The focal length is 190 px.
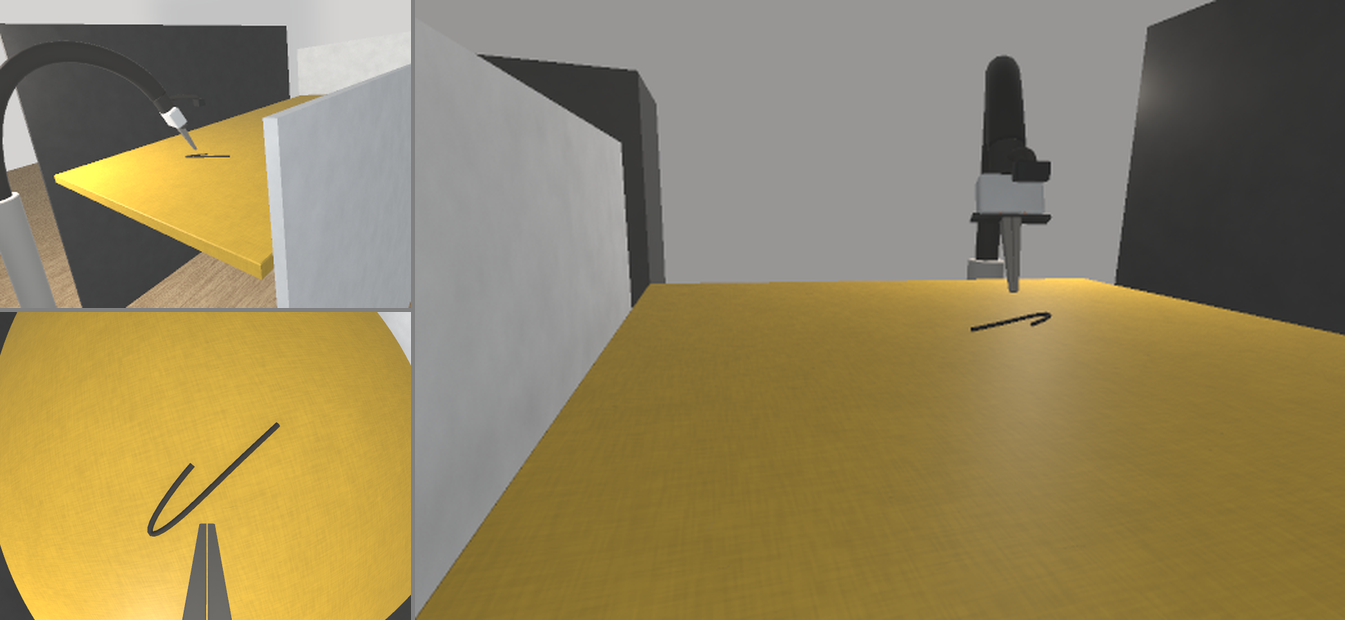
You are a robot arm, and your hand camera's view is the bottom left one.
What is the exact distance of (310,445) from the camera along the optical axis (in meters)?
0.18

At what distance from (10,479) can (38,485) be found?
84 mm

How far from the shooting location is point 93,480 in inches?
7.05

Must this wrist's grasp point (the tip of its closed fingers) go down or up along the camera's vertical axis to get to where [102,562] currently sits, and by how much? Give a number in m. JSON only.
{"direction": "down", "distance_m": 0.063}

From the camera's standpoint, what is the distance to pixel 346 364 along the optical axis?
0.600ft

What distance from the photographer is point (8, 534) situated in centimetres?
17.7

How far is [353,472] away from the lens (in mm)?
174

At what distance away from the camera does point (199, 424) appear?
18.0cm

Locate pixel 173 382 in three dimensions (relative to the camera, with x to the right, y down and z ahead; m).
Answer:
(-0.034, -0.087, 0.184)

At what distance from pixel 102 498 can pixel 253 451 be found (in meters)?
0.16

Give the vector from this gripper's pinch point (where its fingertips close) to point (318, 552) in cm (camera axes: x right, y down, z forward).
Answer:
(12.5, 5.1, 3.0)

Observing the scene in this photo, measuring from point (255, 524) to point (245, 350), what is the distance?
0.621ft

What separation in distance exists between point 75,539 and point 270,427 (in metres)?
0.25

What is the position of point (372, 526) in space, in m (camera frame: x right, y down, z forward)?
(0.218, 0.079, 0.169)

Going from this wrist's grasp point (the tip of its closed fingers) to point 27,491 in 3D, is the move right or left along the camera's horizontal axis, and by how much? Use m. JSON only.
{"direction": "left", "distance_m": 0.250}

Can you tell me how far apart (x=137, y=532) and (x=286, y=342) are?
0.913ft

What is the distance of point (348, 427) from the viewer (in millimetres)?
177

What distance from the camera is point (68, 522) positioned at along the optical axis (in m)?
0.18

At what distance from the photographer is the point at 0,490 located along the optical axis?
0.597 ft

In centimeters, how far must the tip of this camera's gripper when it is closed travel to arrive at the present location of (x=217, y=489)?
4.5

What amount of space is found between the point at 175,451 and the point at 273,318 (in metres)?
0.22

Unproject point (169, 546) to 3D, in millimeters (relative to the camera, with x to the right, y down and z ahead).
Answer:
(-35, 80, 173)
